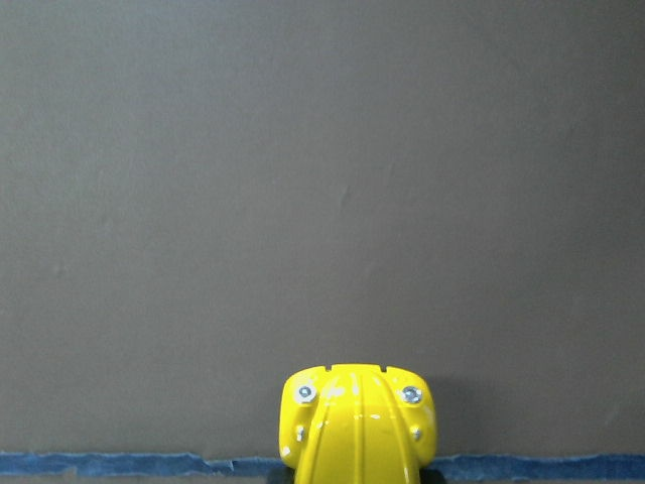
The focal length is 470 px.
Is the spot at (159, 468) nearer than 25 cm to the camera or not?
Yes.
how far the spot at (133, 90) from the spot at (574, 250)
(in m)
0.195
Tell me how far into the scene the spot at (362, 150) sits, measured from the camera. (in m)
0.194
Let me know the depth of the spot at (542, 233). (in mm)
187
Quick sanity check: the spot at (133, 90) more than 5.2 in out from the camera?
Yes.
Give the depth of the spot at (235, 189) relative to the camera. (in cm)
19.7
